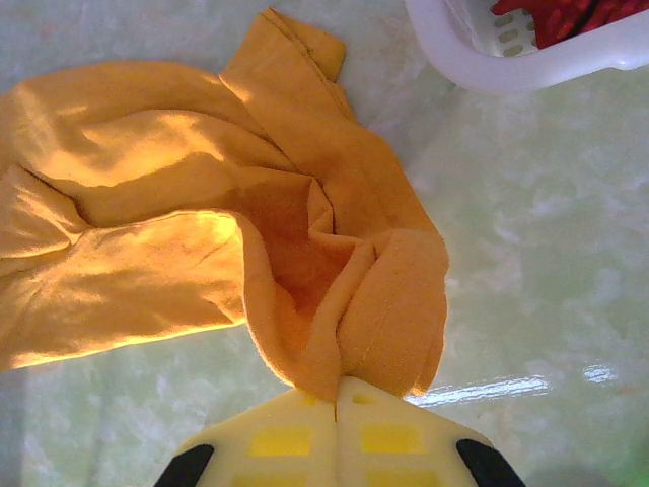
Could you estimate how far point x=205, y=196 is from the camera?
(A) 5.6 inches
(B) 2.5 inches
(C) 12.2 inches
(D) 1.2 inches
(C) 12.2 inches
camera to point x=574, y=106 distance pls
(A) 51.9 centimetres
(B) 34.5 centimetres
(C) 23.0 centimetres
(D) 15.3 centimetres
(C) 23.0 centimetres
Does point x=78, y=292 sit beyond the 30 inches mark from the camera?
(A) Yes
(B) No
(B) No
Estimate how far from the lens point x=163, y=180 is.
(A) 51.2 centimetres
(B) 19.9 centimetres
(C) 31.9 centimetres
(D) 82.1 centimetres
(C) 31.9 centimetres
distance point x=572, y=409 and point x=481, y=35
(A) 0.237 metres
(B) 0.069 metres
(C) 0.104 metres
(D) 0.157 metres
(A) 0.237 metres
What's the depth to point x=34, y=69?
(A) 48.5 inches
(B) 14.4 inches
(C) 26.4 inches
(B) 14.4 inches
